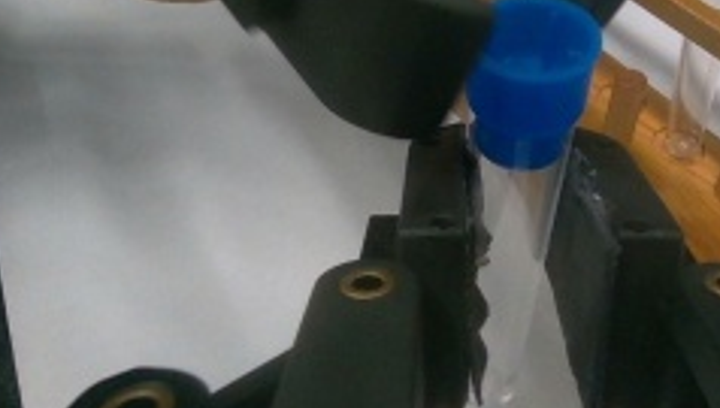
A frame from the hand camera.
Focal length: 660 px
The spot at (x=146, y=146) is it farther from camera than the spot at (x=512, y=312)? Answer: yes
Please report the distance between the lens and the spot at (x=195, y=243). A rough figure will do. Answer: ~10 inches
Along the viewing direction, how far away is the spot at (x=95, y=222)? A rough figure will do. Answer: ~10 inches
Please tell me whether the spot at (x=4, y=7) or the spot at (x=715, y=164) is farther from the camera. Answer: the spot at (x=4, y=7)
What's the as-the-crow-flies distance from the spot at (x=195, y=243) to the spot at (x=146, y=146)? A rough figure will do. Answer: ~2 inches
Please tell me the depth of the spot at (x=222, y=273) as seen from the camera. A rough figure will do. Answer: ~10 inches
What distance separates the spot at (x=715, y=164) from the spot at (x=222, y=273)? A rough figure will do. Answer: ~7 inches
